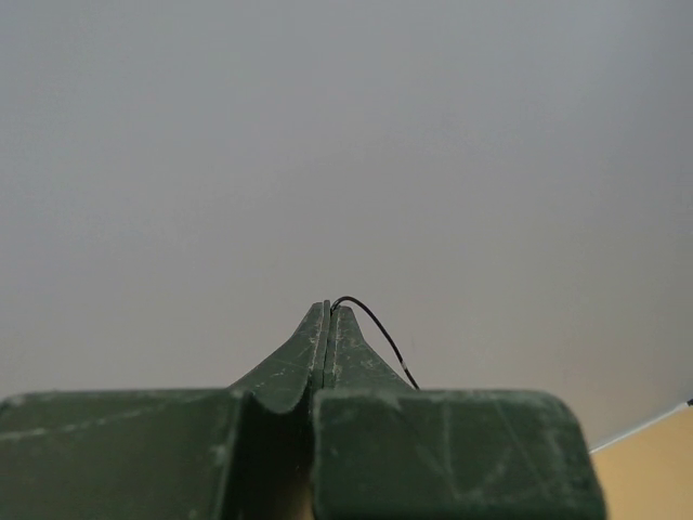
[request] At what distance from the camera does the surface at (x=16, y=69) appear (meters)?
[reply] Close to 0.385m.
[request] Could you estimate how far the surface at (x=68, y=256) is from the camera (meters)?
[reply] Around 0.440m.
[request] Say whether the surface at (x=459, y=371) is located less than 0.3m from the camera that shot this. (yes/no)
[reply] No
